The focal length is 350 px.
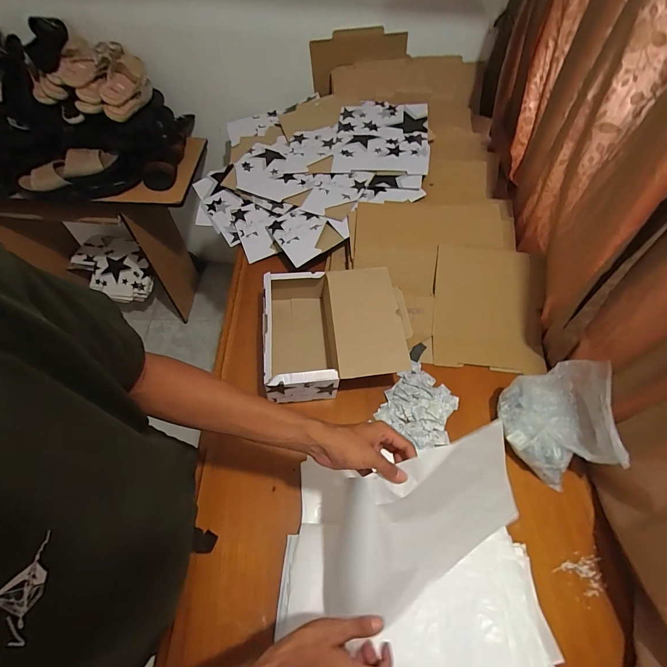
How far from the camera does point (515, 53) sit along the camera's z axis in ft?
3.293

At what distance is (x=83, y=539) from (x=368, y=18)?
57.80 inches

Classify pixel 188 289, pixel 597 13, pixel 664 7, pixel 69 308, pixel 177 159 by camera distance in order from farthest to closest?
pixel 188 289 > pixel 177 159 > pixel 597 13 > pixel 664 7 > pixel 69 308

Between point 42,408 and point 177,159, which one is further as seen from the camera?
point 177,159

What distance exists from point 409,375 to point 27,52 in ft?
4.950

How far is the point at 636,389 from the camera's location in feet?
1.954

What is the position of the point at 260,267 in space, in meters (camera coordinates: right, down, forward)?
(-0.207, -0.189, 0.987)

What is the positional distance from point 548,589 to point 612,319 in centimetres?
49.3

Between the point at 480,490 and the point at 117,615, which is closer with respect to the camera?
the point at 117,615

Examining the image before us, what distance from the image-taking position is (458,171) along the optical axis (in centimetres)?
105.6

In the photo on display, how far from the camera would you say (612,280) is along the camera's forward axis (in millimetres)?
585

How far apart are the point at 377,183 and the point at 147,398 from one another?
2.784 feet

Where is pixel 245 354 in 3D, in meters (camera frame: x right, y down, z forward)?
(-0.207, 0.049, 0.823)

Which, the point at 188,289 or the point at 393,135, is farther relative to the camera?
the point at 188,289

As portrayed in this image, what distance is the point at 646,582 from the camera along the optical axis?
0.540 metres

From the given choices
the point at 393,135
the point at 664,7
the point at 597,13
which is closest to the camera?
the point at 664,7

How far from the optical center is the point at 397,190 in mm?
984

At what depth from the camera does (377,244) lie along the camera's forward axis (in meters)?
0.944

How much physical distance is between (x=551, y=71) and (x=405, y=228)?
0.557m

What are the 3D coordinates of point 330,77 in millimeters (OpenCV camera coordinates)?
(-11, -942, 1274)

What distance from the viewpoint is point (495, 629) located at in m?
0.556

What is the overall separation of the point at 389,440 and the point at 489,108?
128.4cm

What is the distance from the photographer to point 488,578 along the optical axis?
584mm
